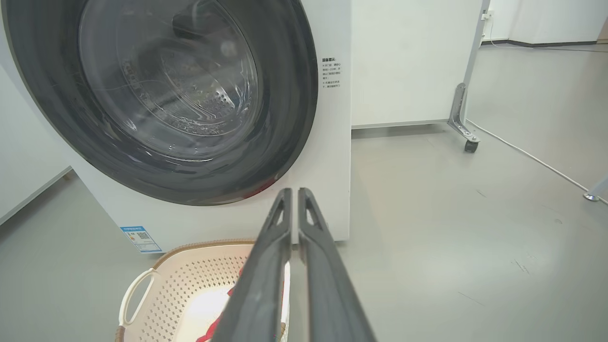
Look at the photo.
> Say the depth of the spot at x=221, y=33. Give it in centimetres.
~37.5cm
> Is the gap between the camera and the spot at x=93, y=33 smaller than 80cm?
yes
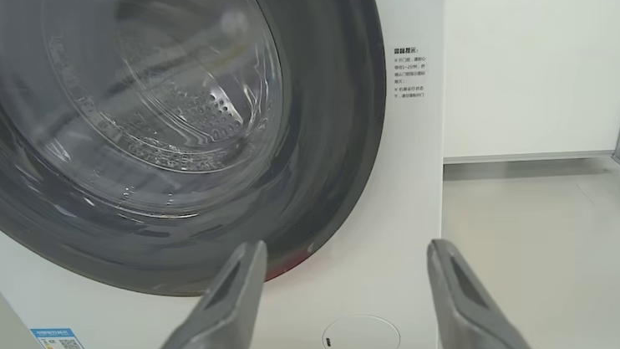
> Say the depth of the spot at x=466, y=112. Give it in centimetres.
~99.3cm
> Is the gap between the camera and the spot at x=545, y=40 smaller than 200cm?
yes
